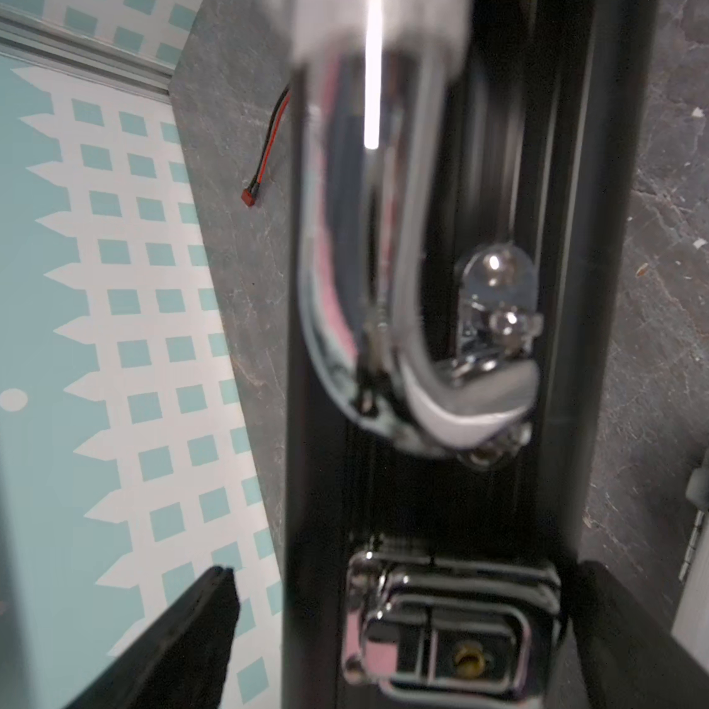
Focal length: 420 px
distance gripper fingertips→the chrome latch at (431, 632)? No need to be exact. 2cm
